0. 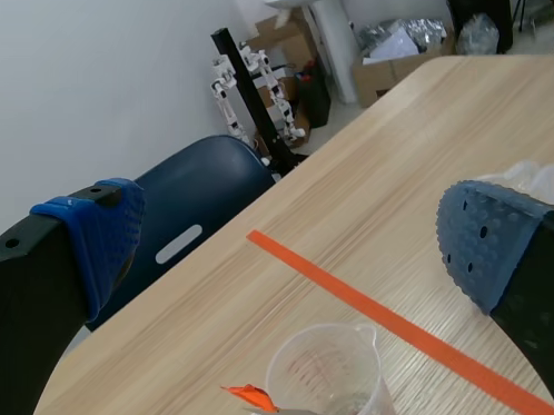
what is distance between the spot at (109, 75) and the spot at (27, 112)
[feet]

1.2 ft

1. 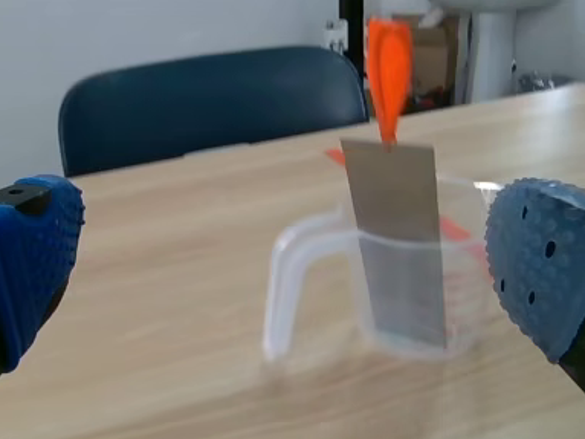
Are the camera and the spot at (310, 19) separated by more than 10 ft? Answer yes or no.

No

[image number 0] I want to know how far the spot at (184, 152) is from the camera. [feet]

2.7 ft

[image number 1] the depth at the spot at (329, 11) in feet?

7.2 ft

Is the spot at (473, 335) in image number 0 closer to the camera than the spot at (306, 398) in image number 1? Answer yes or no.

No

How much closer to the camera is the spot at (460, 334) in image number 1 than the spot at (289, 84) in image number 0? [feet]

6.6 ft

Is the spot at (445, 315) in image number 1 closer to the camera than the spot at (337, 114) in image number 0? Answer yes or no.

Yes

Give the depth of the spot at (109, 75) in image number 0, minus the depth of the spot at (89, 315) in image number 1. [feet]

3.4 ft

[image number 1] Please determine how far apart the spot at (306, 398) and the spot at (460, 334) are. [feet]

0.3 ft

